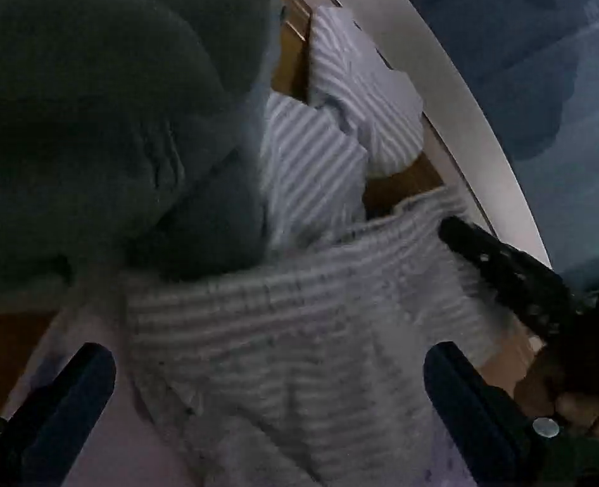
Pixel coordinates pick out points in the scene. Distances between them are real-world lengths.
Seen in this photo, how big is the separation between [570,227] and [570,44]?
0.221 m

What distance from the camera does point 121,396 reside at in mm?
109

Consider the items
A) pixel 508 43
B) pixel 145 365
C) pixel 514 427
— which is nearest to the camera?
pixel 514 427

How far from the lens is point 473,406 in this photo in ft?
0.277

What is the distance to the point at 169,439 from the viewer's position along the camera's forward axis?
114 millimetres

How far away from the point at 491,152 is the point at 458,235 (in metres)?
0.203

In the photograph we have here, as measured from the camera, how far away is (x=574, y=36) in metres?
0.252

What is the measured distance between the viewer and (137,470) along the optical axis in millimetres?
101

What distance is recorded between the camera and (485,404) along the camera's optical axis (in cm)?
8.1

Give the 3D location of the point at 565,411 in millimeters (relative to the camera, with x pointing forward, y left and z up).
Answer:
(171, -156, -97)

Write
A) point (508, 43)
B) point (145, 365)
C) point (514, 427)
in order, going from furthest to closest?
point (508, 43) → point (145, 365) → point (514, 427)

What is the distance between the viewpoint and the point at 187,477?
11.3 centimetres

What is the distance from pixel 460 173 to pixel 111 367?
1.156 feet

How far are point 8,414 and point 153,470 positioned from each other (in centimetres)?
5.0

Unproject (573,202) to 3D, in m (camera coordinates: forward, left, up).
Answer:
(0.366, -0.318, 0.044)

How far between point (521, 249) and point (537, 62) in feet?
0.734

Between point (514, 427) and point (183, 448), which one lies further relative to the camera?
point (183, 448)

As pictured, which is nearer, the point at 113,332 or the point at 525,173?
the point at 113,332

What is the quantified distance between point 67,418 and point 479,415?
0.098 m

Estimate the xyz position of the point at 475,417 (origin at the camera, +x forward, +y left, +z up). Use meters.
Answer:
(0.083, -0.044, -0.043)

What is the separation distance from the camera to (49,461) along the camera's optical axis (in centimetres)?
6.1

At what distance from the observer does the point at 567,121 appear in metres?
0.309

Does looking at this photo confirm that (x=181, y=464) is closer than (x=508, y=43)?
Yes
